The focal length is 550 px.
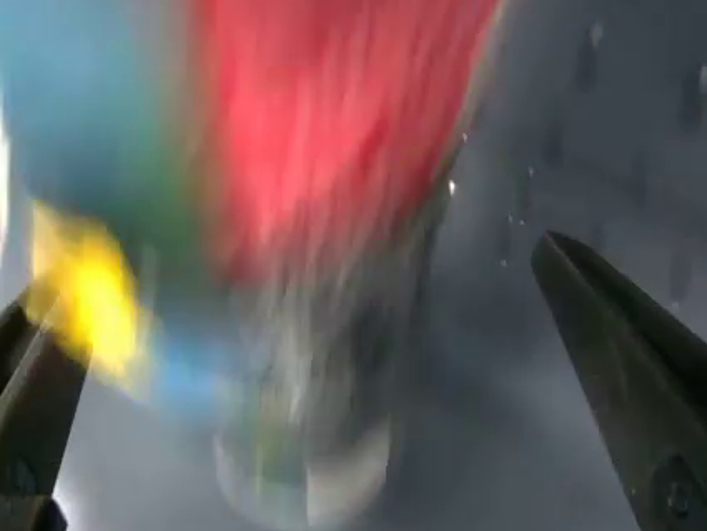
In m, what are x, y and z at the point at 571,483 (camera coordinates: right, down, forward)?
(0.074, 0.075, 0.196)

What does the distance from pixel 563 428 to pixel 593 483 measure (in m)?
0.019

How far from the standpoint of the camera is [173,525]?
182mm

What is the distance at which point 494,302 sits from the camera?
0.218 metres

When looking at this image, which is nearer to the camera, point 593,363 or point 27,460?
point 27,460

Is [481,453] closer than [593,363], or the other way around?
[593,363]

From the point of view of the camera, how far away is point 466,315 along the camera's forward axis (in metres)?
0.219

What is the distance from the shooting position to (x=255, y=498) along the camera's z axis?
0.620 feet

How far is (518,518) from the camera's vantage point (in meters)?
0.190

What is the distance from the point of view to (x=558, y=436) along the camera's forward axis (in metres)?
0.203

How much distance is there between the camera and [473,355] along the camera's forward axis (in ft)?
0.702

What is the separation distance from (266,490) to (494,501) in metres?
0.078

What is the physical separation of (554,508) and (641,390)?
12.1cm

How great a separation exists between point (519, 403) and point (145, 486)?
0.139 m

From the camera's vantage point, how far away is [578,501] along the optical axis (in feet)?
0.635

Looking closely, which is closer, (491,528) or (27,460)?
(27,460)

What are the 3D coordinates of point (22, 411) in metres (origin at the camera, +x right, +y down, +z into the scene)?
(-0.048, 0.021, 0.074)
